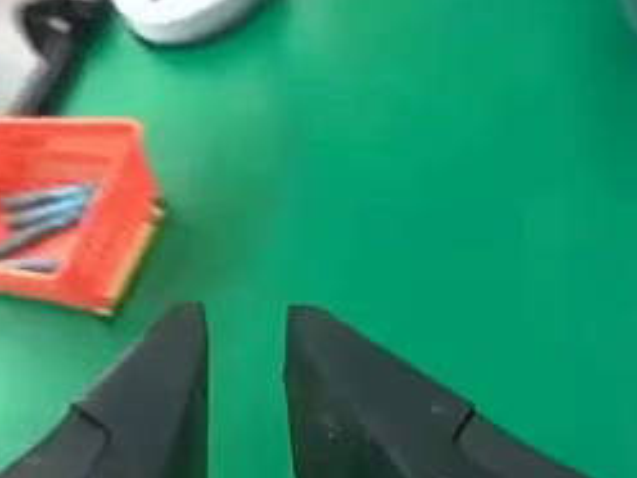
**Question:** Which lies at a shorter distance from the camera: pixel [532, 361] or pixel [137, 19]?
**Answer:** pixel [532, 361]

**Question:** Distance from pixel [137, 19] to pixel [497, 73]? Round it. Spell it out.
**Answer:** twenty-six centimetres

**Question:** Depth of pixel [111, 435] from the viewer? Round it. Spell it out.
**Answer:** seven centimetres

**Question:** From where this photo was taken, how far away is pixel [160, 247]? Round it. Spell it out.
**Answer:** forty-nine centimetres

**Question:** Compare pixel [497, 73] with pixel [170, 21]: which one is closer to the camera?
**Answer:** pixel [497, 73]

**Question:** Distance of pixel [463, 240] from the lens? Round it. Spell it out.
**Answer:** forty-three centimetres

